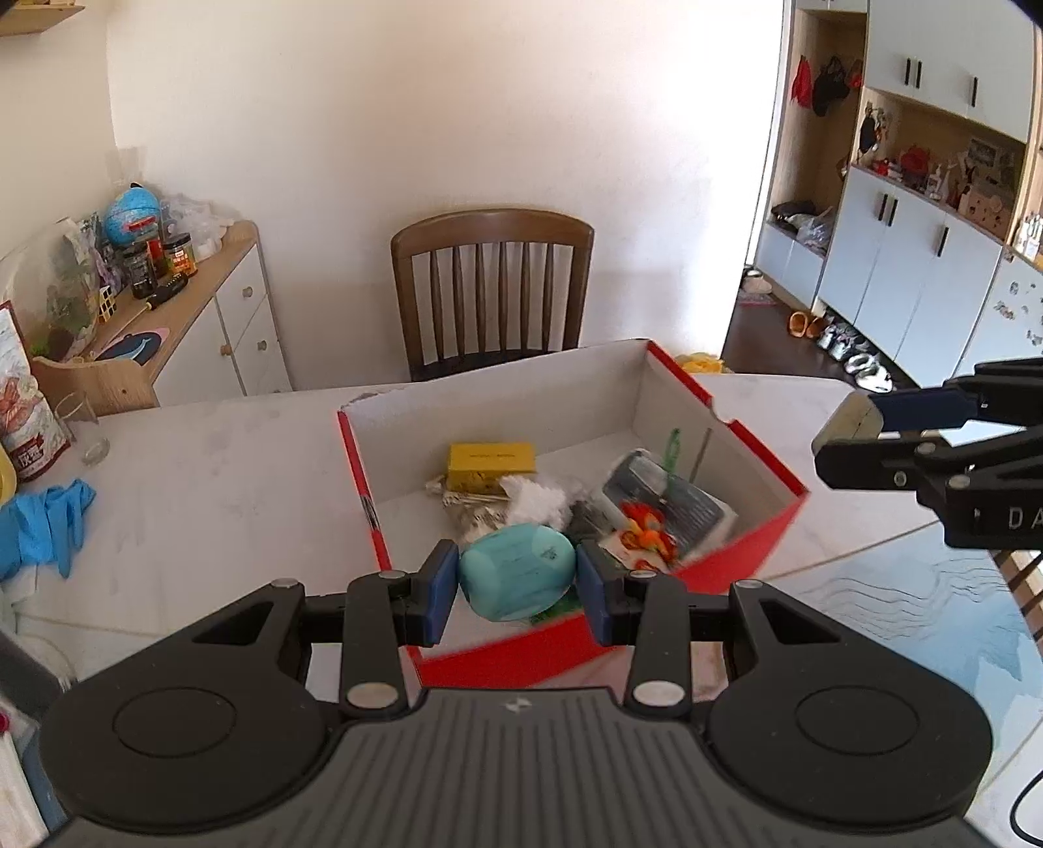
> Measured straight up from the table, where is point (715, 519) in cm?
about 5.8 cm
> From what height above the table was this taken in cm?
about 32.8 cm
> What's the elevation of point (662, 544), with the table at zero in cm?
about 4.7 cm
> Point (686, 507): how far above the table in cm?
about 5.6 cm
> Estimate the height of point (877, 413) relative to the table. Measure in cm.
about 22.8 cm
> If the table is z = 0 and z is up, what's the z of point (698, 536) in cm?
about 4.6 cm
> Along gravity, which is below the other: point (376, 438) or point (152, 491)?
point (152, 491)
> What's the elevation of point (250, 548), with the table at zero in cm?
about 0.0 cm
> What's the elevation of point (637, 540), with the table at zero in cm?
about 5.0 cm
